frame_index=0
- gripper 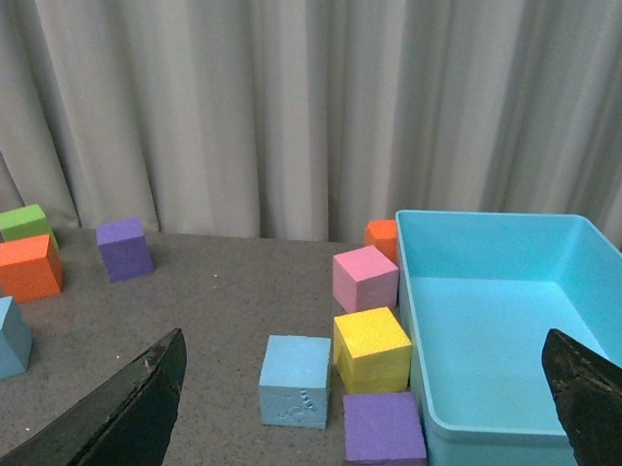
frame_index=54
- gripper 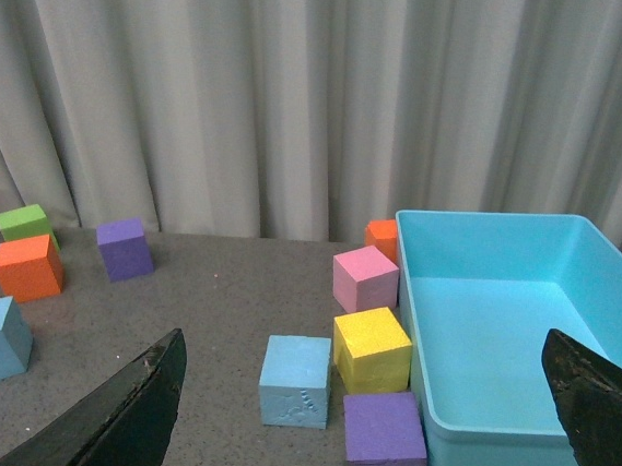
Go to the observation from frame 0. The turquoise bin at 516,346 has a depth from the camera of 48.6 cm.
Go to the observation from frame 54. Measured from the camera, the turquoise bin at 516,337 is 49.9 cm away.
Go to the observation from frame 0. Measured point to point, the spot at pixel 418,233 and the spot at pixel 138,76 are 45.0 cm apart.
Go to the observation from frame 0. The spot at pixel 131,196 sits 69.6 cm from the camera.
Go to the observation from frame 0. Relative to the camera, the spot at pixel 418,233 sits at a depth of 57.7 cm.
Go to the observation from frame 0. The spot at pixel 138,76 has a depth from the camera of 62.6 cm.
